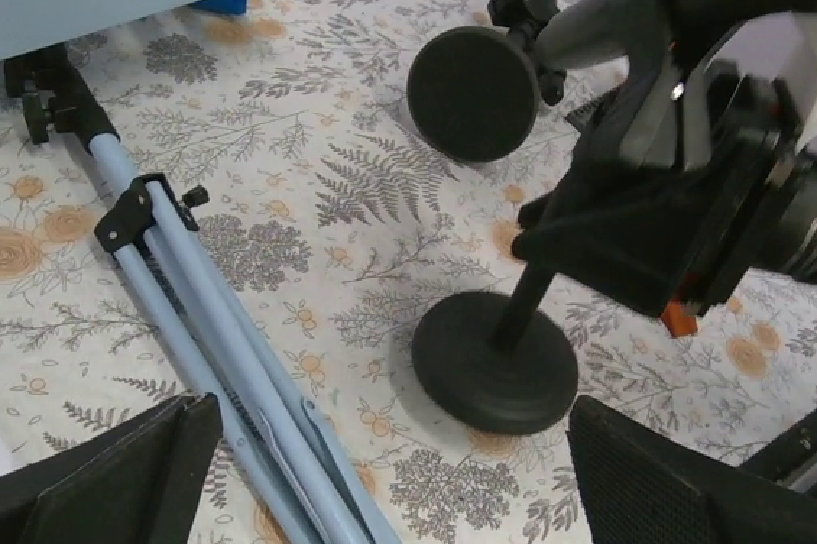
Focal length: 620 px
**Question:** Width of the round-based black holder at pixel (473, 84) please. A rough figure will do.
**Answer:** around 11 cm

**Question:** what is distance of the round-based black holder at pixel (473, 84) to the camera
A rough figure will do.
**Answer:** around 50 cm

